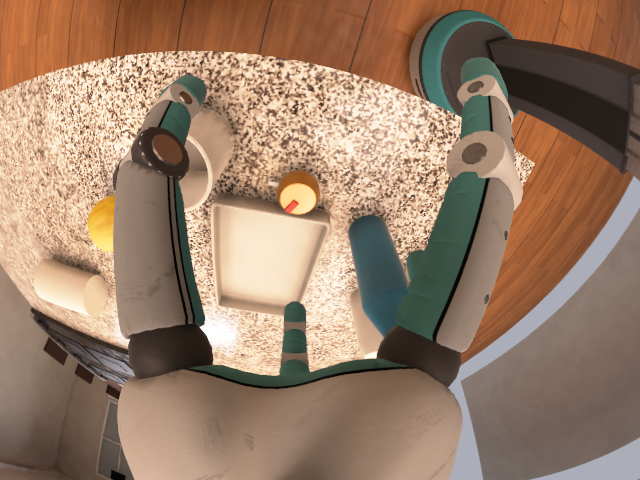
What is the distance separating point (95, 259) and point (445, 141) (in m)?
0.69

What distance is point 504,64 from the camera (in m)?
0.60

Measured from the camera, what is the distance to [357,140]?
0.27 m

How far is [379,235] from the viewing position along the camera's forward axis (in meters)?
0.31

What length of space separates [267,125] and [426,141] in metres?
0.20

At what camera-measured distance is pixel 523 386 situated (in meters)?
3.31

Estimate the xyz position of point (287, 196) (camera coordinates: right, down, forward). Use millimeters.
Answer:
(-37, -50, 279)

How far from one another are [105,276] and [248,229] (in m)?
0.42

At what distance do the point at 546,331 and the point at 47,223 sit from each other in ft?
20.46

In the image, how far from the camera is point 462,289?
4.1 centimetres

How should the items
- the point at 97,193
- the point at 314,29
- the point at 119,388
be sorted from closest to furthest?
the point at 97,193 < the point at 314,29 < the point at 119,388

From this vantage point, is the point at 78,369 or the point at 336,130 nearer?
the point at 336,130

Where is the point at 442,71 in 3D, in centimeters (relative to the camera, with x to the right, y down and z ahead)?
(47.8, -65.7, 72.0)

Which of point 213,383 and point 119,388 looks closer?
point 213,383

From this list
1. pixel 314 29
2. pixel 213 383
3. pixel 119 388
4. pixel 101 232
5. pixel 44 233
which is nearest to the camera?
pixel 213 383

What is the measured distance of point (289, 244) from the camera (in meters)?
0.37

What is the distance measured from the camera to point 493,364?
4352 mm

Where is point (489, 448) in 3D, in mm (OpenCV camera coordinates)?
(4048, 4980, 3341)

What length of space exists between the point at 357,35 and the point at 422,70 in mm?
338

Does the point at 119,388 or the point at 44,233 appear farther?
the point at 119,388

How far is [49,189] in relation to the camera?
0.848ft

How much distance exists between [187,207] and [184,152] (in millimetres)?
185

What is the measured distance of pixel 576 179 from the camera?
127.7cm
